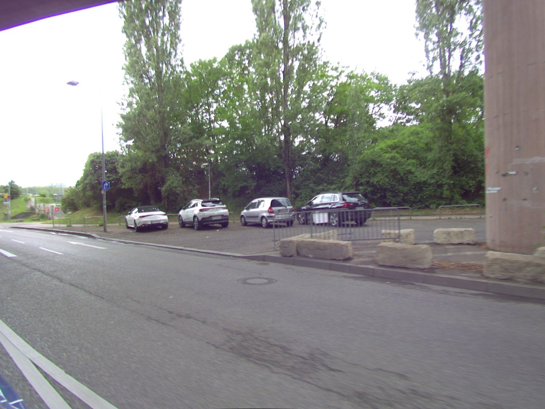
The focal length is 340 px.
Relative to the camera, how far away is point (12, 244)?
50.5ft

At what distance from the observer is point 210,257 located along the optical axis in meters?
10.8

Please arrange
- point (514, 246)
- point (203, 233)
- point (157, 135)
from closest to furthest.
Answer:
point (514, 246), point (203, 233), point (157, 135)

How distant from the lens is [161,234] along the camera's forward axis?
18.3m

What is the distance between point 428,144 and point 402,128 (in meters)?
5.75

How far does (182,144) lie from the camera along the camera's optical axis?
31.9m

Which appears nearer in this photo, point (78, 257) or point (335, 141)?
point (78, 257)

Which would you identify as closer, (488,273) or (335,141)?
(488,273)

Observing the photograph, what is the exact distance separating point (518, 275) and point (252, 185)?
20241mm

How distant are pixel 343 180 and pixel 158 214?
566 inches

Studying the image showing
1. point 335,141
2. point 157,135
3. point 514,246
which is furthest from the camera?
point 335,141

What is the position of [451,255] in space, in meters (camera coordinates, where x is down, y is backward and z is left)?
(1.18, -8.38, -4.29)

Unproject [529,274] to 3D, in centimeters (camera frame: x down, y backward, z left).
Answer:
(118, -609, -444)

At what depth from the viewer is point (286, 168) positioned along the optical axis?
26.9m

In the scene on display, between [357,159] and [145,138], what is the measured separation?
62.5ft

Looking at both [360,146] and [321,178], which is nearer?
[360,146]

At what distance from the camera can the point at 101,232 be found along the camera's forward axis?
66.3 feet

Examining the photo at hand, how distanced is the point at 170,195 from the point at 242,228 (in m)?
13.1

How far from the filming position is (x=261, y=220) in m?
17.4

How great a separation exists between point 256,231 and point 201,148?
15397 millimetres

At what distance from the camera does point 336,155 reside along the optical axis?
96.6 feet

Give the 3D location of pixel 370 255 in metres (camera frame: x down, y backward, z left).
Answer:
(1.29, -9.11, -2.58)

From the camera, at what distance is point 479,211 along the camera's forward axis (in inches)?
890
